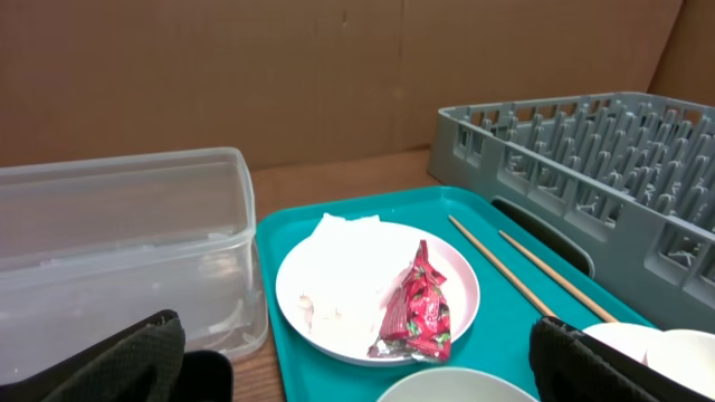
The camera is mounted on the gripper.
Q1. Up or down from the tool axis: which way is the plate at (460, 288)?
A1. down

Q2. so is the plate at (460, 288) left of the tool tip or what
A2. no

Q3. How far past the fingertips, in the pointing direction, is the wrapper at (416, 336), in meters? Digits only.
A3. 0.118

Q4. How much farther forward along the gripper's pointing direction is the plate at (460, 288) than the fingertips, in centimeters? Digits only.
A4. 20.3

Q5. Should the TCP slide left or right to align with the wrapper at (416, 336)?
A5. right

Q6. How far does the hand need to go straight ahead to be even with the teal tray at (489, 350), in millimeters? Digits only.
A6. 142

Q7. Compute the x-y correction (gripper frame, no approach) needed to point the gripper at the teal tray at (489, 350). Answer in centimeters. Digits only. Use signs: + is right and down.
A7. [10.7, 16.7]

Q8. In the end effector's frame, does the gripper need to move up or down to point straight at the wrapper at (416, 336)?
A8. down

